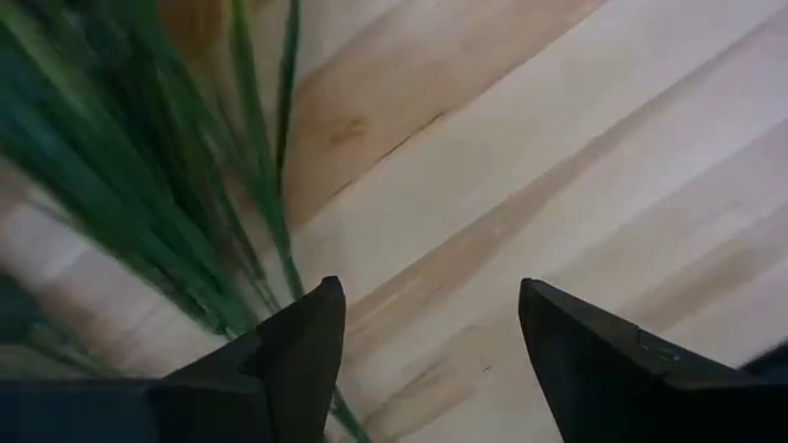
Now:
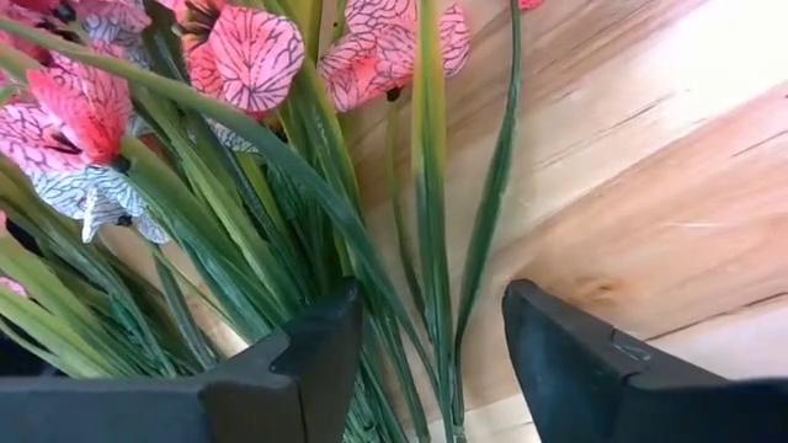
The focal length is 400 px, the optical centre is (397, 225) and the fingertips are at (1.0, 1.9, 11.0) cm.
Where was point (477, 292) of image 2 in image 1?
[287, 136]
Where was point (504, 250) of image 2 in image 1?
[297, 91]
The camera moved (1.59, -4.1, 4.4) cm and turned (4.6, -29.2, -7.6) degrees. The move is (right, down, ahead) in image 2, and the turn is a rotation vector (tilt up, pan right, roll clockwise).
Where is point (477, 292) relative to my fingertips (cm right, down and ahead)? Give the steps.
Same point in image 1: (287, 136)
Lens distortion: small
Corrected for the turn = (287, 136) rotated by (-4.6, 29.2, 7.6) degrees = (506, 170)
Parallax in y = 170 − 292 = -122 px
Pixels from centre = 170 − 225 = -55 px
Depth = (focal length × move down − pixels from centre × move ahead) ÷ parallax = (400 × (-4.1) − (-55) × 4.4) ÷ (-122) = (-1640 − (-242)) ÷ (-122) = -1398 ÷ (-122) = 11.5 cm
Right of the camera = (x − centre x) × depth ÷ focal length = (477 − 397) × 11.5 ÷ 400 = 2.3 cm
Down from the camera = (y − centre y) × depth ÷ focal length = (292 − 225) × 11.5 ÷ 400 = 1.9 cm
Offset = (right, down, depth) − fingertips = (2.3, 1.9, 11.5) − (1.0, 1.9, 11.0) = (1.3, 0.0, 0.5) cm
Would the fingertips close on that exact spot? maybe
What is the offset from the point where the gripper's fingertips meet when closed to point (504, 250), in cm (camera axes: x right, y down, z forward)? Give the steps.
Same point in image 1: (297, 91)
Lens distortion: small
Corrected for the turn = (297, 91) rotated by (-4.6, 29.2, 7.6) degrees = (522, 126)
Parallax in y = 126 − 250 = -124 px
Pixels from centre = 126 − 225 = -99 px
Depth = (focal length × move down − pixels from centre × move ahead) ÷ parallax = (400 × (-4.1) − (-99) × 4.4) ÷ (-124) = (-1640 − (-435.6)) ÷ (-124) = -1204.4 ÷ (-124) = 9.7 cm
Right of the camera = (x − centre x) × depth ÷ focal length = (504 − 397) × 9.7 ÷ 400 = 2.6 cm
Down from the camera = (y − centre y) × depth ÷ focal length = (250 − 225) × 9.7 ÷ 400 = 0.6 cm
Offset = (right, down, depth) − fingertips = (2.6, 0.6, 9.7) − (1.0, 1.9, 11.0) = (1.6, -1.3, -1.3) cm
Would the fingertips close on that exact spot? maybe
